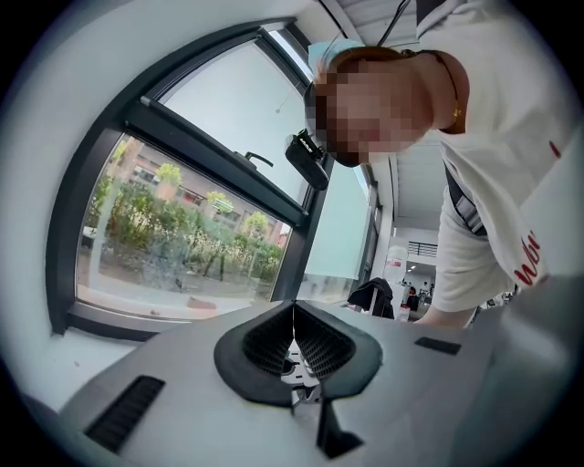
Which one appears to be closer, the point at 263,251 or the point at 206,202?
the point at 206,202

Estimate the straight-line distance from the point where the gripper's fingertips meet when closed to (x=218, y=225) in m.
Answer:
0.511

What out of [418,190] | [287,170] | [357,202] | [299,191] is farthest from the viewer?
[418,190]

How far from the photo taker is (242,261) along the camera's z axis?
2.008 feet

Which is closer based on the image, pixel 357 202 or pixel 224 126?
pixel 224 126

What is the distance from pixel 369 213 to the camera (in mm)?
2186

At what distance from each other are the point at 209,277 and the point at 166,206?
0.320m

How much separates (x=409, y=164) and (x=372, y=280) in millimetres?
2449

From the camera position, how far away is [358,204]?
1711 millimetres

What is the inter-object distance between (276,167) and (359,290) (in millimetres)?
954

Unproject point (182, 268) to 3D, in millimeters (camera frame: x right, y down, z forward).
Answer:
(-411, 136, 427)

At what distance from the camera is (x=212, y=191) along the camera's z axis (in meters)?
0.471

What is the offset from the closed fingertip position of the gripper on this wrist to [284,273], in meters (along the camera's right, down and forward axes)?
(-0.056, 0.176, 0.644)

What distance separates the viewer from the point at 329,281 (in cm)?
131.8

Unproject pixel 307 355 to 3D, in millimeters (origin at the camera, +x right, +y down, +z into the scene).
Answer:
(11, 92, 82)

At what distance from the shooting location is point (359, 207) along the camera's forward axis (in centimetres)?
178.1

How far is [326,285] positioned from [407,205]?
3500mm

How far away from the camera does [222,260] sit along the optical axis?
542 mm

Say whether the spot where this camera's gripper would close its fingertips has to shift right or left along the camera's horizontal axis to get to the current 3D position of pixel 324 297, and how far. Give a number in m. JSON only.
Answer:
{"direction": "right", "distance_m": 0.313}

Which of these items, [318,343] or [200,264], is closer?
[318,343]

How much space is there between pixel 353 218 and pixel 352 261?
62.2 cm

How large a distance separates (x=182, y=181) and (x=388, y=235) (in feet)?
11.231

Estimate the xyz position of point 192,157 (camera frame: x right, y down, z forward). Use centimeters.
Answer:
(-31.7, -23.8, 34.5)

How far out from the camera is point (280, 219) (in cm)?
72.8

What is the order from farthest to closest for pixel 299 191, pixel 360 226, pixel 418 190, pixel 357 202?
pixel 418 190 → pixel 360 226 → pixel 357 202 → pixel 299 191

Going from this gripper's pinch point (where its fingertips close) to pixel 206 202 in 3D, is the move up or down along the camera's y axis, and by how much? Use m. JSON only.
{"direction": "up", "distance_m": 0.169}

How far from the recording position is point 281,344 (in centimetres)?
8.5
